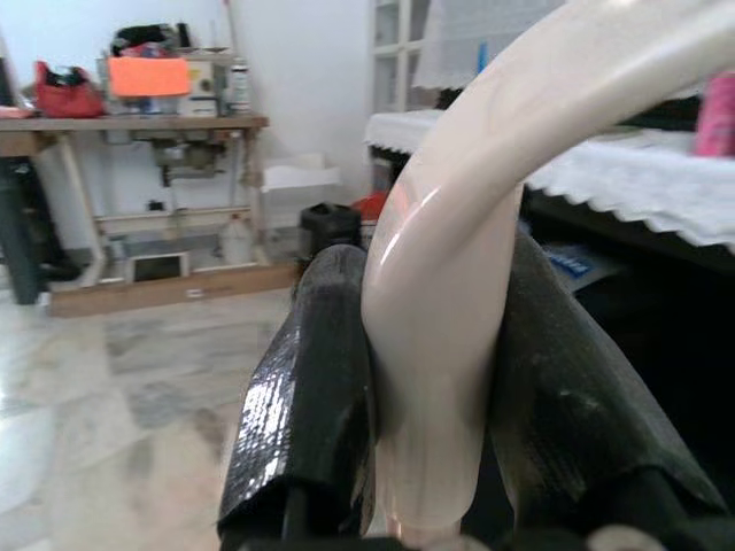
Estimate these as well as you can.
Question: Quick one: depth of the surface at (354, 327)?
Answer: About 6.7 centimetres.

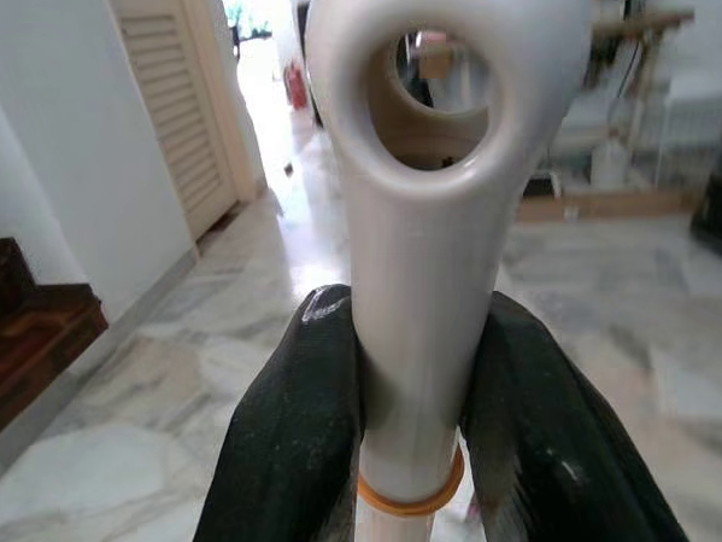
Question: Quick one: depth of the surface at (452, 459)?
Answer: About 9.9 centimetres.

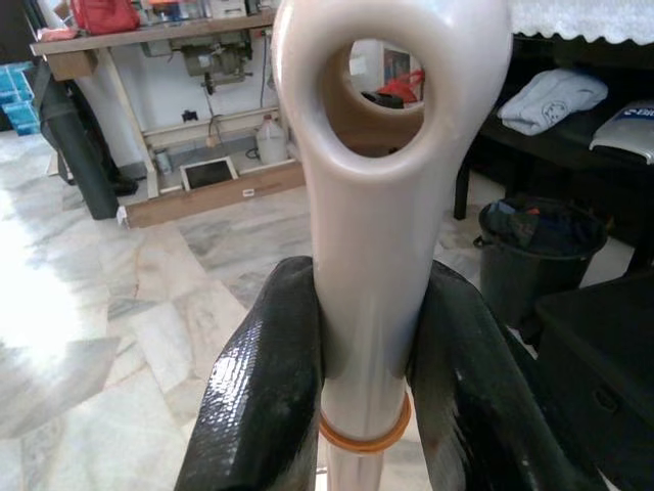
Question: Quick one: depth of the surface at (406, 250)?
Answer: About 6.5 centimetres.

